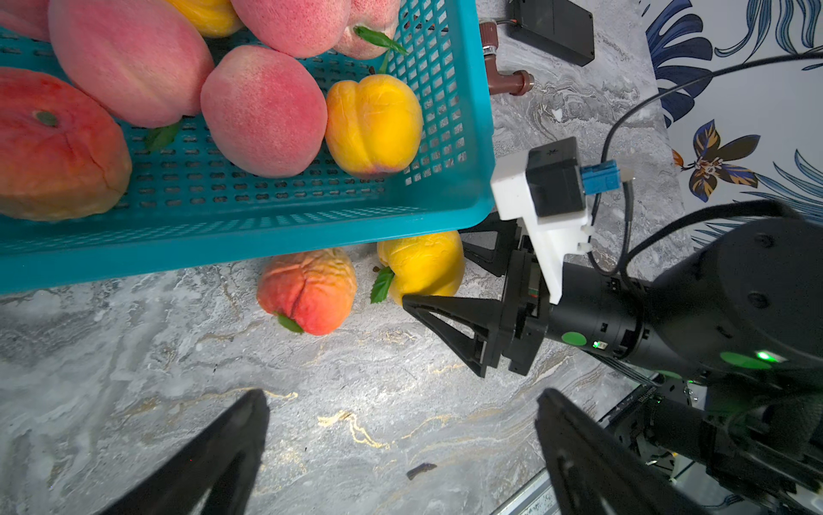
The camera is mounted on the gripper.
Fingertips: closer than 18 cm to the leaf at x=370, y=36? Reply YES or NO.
NO

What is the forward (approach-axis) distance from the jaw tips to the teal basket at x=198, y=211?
5.7 in

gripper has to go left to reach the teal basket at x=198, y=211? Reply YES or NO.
YES

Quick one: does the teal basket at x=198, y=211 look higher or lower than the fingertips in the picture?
higher

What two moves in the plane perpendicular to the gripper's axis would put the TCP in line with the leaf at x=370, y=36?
left by 1.1 in; up by 4.9 in

